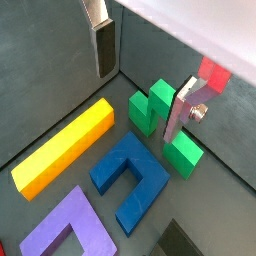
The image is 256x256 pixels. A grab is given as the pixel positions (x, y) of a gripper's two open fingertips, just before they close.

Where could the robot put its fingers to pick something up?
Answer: [[128, 179], [159, 222]]

